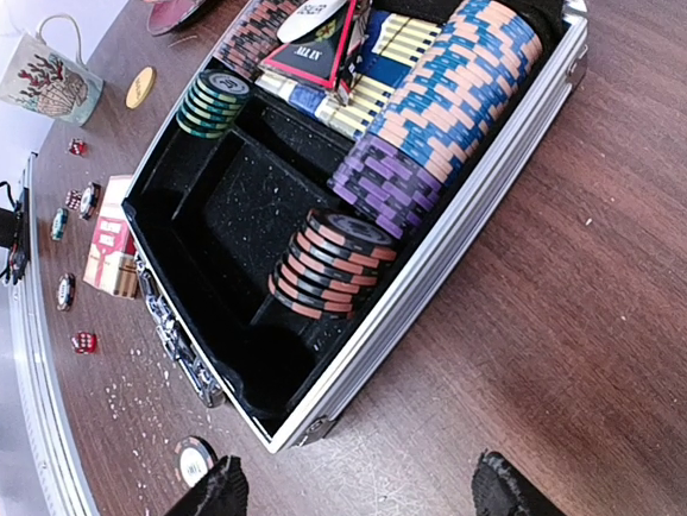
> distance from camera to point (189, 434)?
0.216 m
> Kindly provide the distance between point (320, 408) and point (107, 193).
0.268 m
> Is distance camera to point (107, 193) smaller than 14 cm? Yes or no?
no
